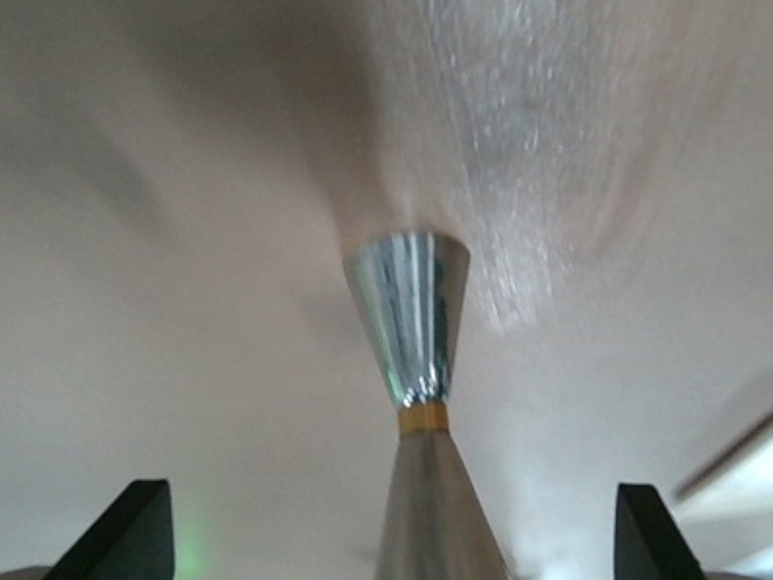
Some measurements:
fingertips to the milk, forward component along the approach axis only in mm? not visible
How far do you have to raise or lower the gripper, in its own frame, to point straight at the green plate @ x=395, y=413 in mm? not in frame
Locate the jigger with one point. x=424, y=451
